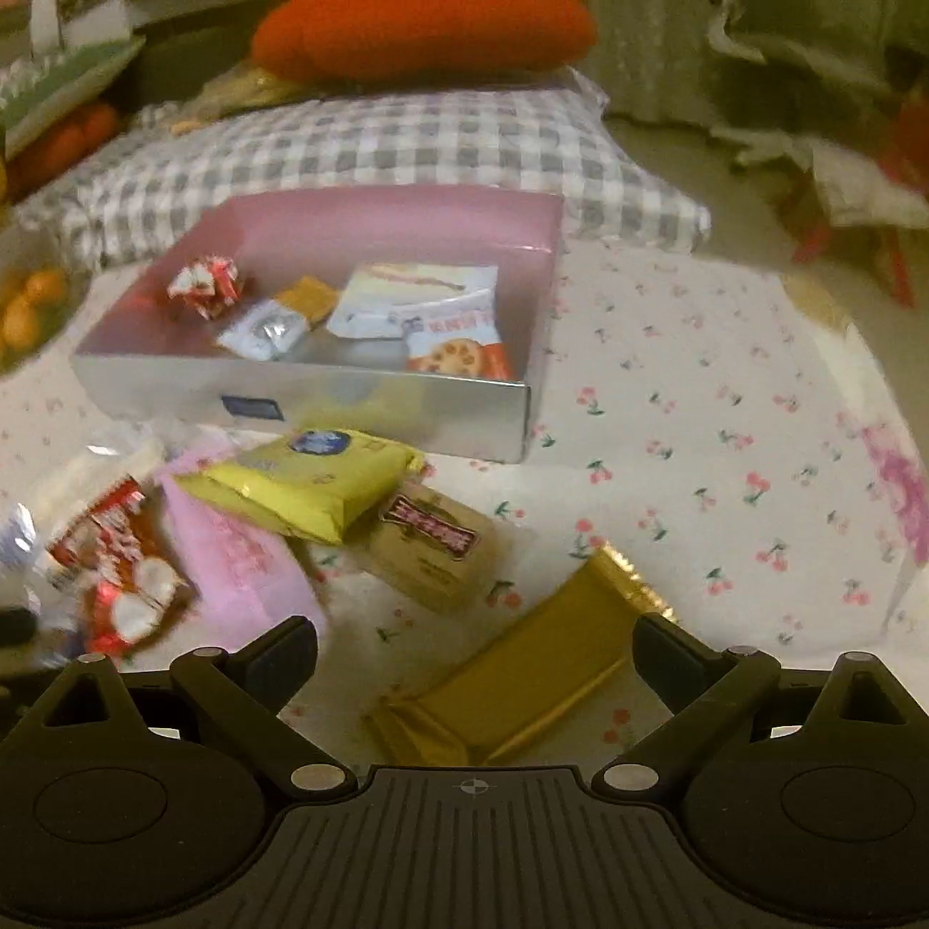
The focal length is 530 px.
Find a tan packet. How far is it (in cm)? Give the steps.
Pixel: (434, 551)
Endpoints: (375, 518), (494, 582)
Size in the image = √((494 - 375)² + (582 - 518)²) = 135 px
Real size ≈ 5.1 cm
Depth = focal length × real size / size in the image = 530 × 5.1 / 135 = 20.0 cm
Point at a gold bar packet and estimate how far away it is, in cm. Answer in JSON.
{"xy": [524, 687], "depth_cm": 17.4}
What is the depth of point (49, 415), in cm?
27.6
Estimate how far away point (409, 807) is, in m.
0.05
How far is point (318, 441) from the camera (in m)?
0.20
